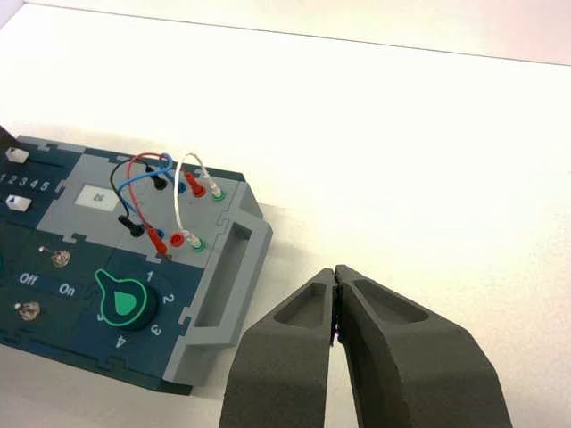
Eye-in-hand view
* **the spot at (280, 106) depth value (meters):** 0.561
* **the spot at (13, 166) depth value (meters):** 0.460
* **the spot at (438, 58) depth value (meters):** 0.561
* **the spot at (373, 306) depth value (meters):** 0.100
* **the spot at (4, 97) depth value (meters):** 0.660
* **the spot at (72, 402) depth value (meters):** 0.409
